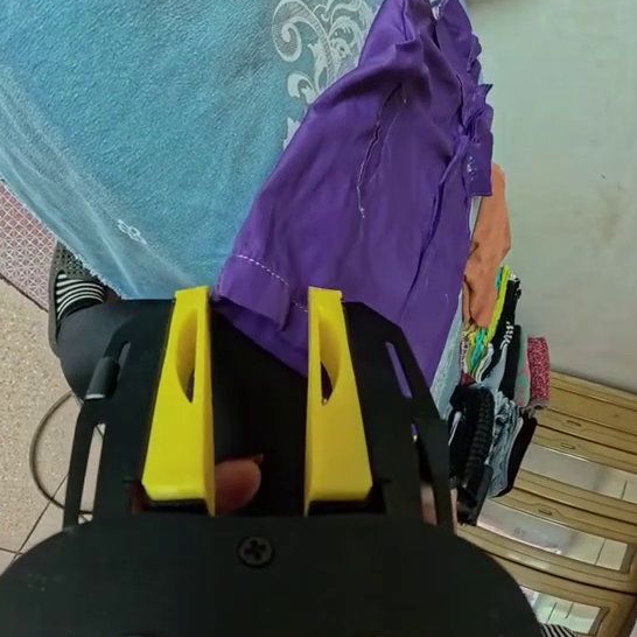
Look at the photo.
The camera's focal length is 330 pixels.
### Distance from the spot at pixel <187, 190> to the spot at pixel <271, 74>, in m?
The distance is about 0.100 meters.

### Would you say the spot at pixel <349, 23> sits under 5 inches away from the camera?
nope

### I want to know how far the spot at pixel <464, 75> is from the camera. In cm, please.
The spot at pixel <464, 75> sits about 61.1 centimeters away.

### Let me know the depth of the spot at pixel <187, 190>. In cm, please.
I'd say 16.3 centimeters.

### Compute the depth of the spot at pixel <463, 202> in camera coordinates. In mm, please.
769 millimeters, roughly.

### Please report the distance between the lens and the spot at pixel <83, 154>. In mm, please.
Looks like 125 millimeters.

